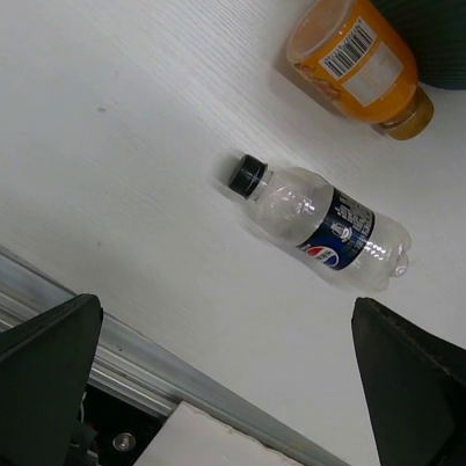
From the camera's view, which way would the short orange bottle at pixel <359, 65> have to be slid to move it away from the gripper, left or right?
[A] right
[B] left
A
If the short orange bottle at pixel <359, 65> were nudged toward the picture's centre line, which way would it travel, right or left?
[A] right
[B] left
B
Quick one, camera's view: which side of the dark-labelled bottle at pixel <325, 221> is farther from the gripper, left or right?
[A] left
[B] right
B
